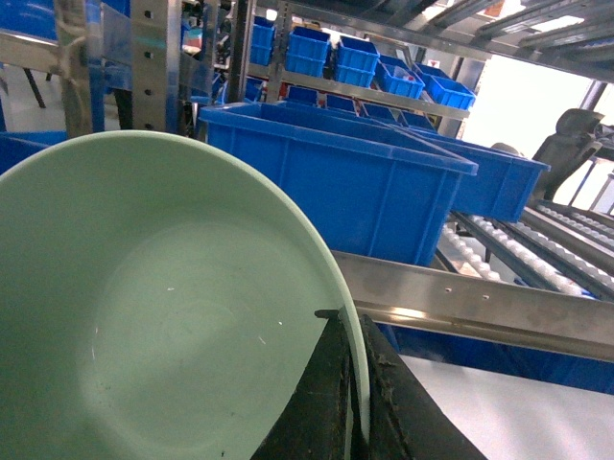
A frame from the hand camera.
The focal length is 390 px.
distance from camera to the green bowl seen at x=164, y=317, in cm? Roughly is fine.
roughly 13 centimeters
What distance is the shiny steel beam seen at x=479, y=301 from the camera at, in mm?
roughly 543 millimeters
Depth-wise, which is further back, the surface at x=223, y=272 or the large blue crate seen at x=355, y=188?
the large blue crate seen at x=355, y=188
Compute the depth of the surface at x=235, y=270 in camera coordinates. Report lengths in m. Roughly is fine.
roughly 0.12 meters
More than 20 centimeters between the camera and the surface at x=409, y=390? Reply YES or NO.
NO
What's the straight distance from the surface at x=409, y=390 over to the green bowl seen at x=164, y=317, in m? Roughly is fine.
roughly 0.09 meters
